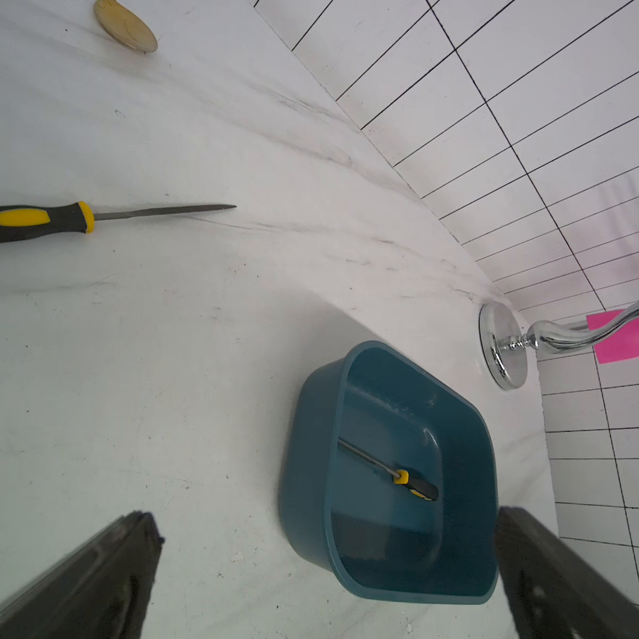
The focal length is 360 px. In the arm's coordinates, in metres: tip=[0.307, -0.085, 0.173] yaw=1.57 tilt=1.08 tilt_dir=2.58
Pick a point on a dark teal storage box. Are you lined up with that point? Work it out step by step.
Dark teal storage box: pixel (402, 547)
Spot straight below the gripper: (113, 495)
Gap right in the picture ~ 0.272 m
Gap up in the picture ~ -0.053 m
Picture right, in the arm's axes = (cos(yaw), sin(yaw)) = (cos(1.57), sin(1.57)) = (0.001, 1.000)
Picture up, in the arm's axes = (-sin(yaw), cos(yaw)) = (-1.000, 0.001)
Move = gap right * picture right + gap up * picture up = 0.272 * (0.001, 1.000) + (-0.053) * (-1.000, 0.001) = (0.053, 0.272) m
New position = tip + move = (0.307, -0.085) + (0.053, 0.272) = (0.360, 0.187) m
Distance to move = sqrt(0.053**2 + 0.272**2) = 0.277 m
Lined up (within 0.02 m)? 0.277 >= 0.02, so no
